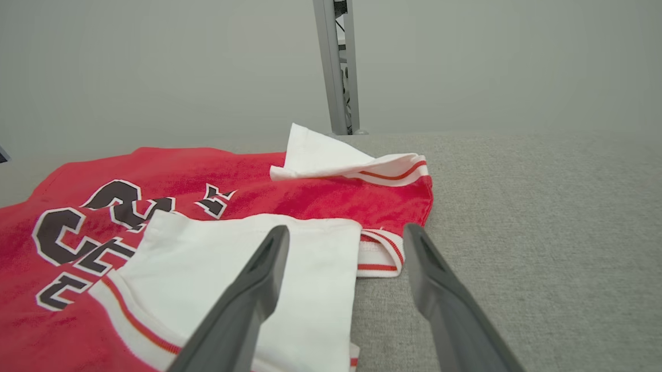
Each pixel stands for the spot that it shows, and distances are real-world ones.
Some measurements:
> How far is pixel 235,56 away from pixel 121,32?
~240 mm
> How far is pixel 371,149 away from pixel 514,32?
~426 mm
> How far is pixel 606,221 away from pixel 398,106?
~485 mm
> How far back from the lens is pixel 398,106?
~630 mm
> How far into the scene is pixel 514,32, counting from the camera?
~517 mm
